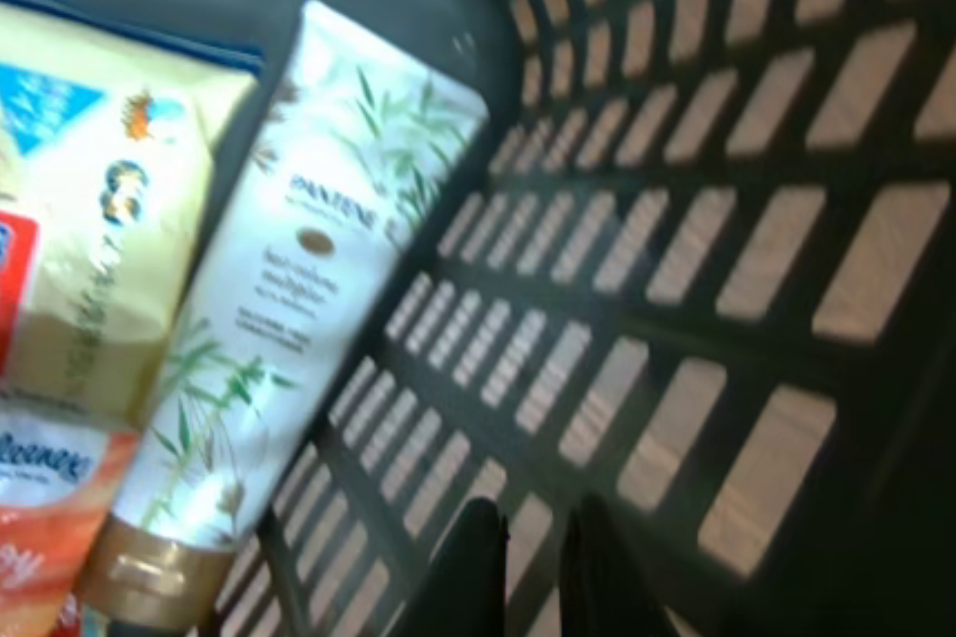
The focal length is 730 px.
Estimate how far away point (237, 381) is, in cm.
23.0
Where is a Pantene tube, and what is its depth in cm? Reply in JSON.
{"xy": [375, 121], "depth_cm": 25.3}
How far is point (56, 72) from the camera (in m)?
0.22
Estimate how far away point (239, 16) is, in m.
0.26
